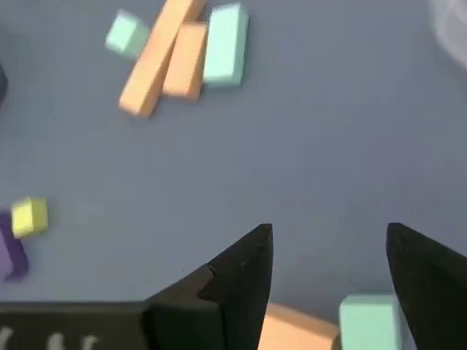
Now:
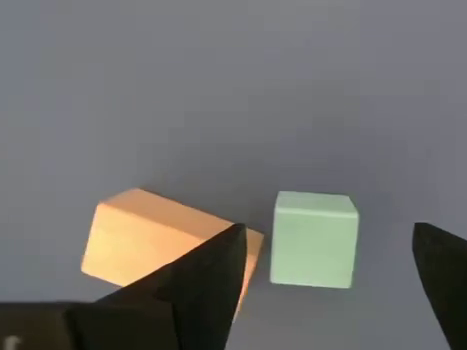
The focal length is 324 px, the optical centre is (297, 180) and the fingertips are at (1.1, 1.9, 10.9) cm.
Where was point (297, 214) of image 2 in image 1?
[355, 308]
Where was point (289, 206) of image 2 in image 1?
[350, 303]
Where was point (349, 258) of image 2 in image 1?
[393, 340]
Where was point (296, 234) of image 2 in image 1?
[356, 324]
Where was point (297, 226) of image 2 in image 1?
[356, 318]
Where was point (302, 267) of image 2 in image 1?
[363, 349]
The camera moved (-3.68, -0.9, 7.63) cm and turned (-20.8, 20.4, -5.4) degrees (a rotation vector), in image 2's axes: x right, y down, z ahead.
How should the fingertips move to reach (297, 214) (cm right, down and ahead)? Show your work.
In image 1: (355, 308)
Lens distortion: small
Corrected for the turn = (355, 308) rotated by (20.8, -20.4, 5.4) degrees = (231, 183)
Disparity in x = 231 − 297 = -66 px
Pixels from centre = 231 − 297 = -66 px
Depth = (focal length × move right − pixels from centre × move ahead) ÷ disparity = (324 × (-3.68) − (-66) × 7.63) ÷ (-66) = (-1192.32 − (-503.58)) ÷ (-66) = -688.74 ÷ (-66) = 10.4 cm
Right of the camera = (x − centre x) × depth ÷ focal length = (297 − 297) × 10.4 ÷ 324 = 0.0 cm
Down from the camera = (y − centre y) × depth ÷ focal length = (214 − 180) × 10.4 ÷ 324 = 1.1 cm
From the fingertips = (right, down, depth) − fingertips = (0.0, 1.1, 10.4) − (1.1, 1.9, 10.9) = (-1.1, -0.8, -0.5) cm
Would the fingertips close on that exact spot? yes
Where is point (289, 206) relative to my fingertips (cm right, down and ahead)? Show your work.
In image 1: (350, 303)
Lens distortion: small
Corrected for the turn = (350, 303) rotated by (20.8, -20.4, 5.4) degrees = (227, 178)
Disparity in x = 227 − 289 = -62 px
Pixels from centre = 227 − 297 = -70 px
Depth = (focal length × move right − pixels from centre × move ahead) ÷ disparity = (324 × (-3.68) − (-70) × 7.63) ÷ (-62) = (-1192.32 − (-534.1)) ÷ (-62) = -658.22 ÷ (-62) = 10.6 cm
Right of the camera = (x − centre x) × depth ÷ focal length = (289 − 297) × 10.6 ÷ 324 = -0.3 cm
Down from the camera = (y − centre y) × depth ÷ focal length = (206 − 180) × 10.6 ÷ 324 = 0.9 cm
From the fingertips = (right, down, depth) − fingertips = (-0.3, 0.9, 10.6) − (1.1, 1.9, 10.9) = (-1.4, -1.0, -0.3) cm
Would the fingertips close on that exact spot? maybe
